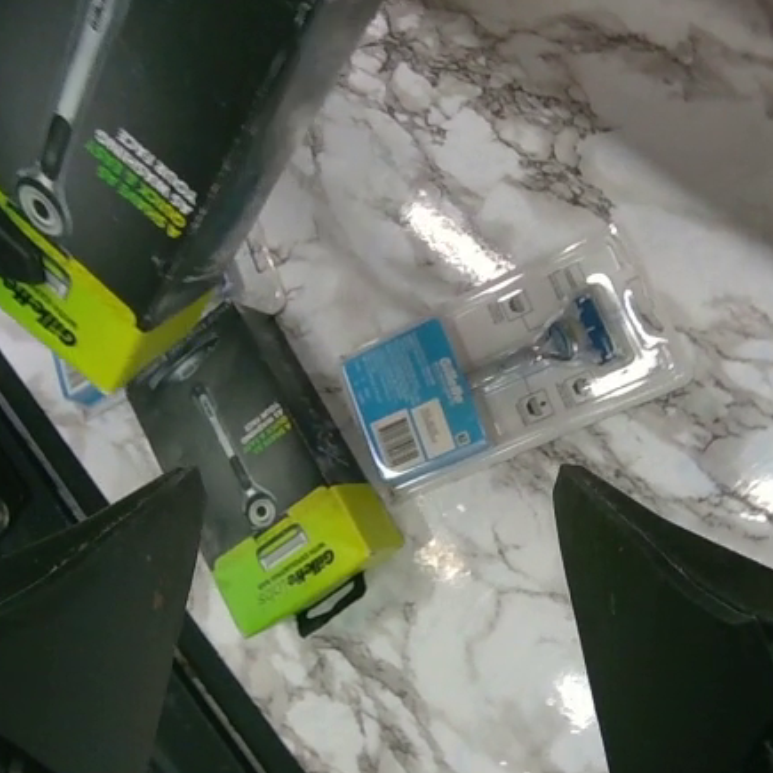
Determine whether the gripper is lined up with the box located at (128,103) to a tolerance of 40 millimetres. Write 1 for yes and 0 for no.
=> 0
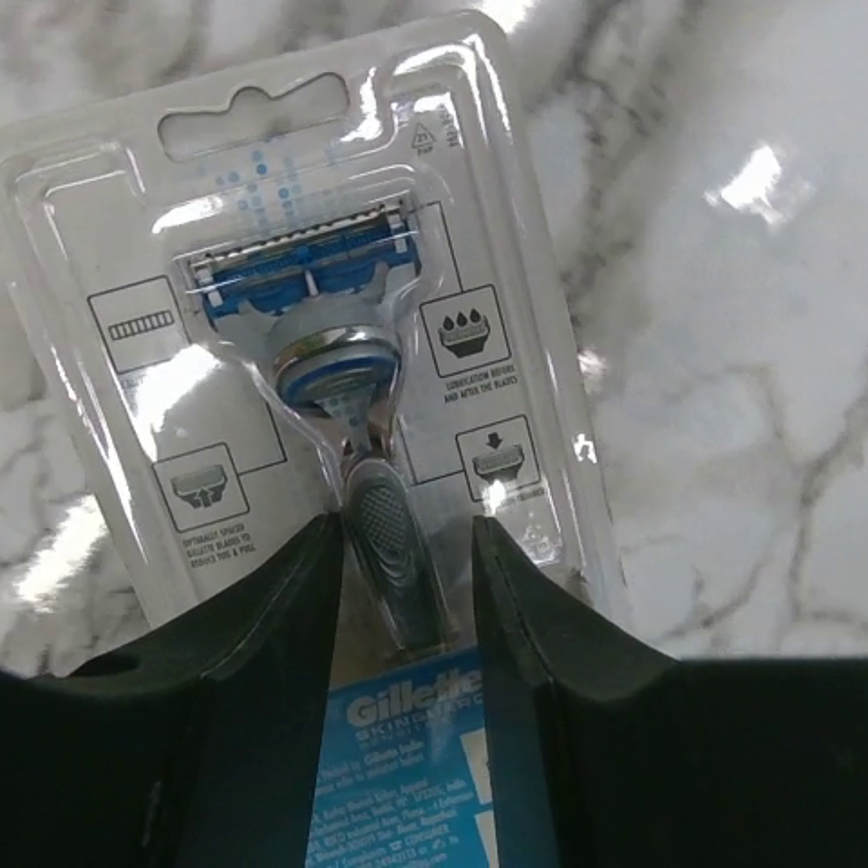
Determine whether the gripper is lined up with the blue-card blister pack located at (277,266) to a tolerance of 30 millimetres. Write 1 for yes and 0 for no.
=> 0
